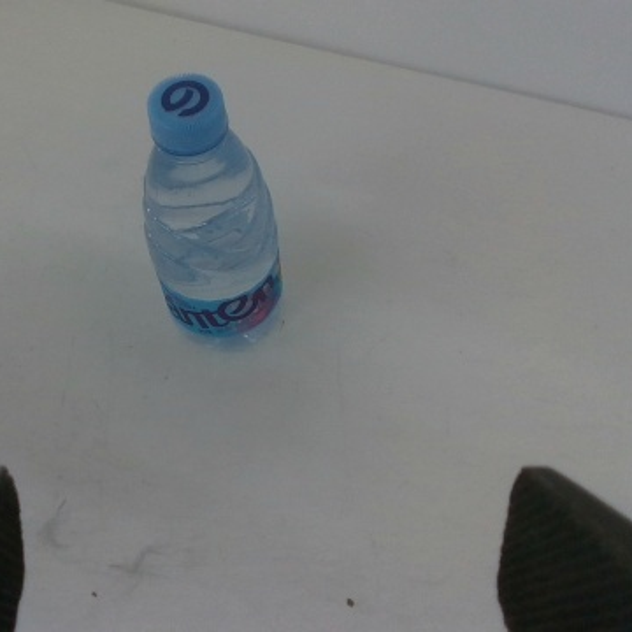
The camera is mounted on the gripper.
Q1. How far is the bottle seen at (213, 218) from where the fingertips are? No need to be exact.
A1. approx. 24 cm

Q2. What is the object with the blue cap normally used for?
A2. It is normally used for holding drinking water.

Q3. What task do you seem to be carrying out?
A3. Reaching to pick up a bottle

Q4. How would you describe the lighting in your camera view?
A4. The lighting is rather dim and flat, with only soft, faint shadows.

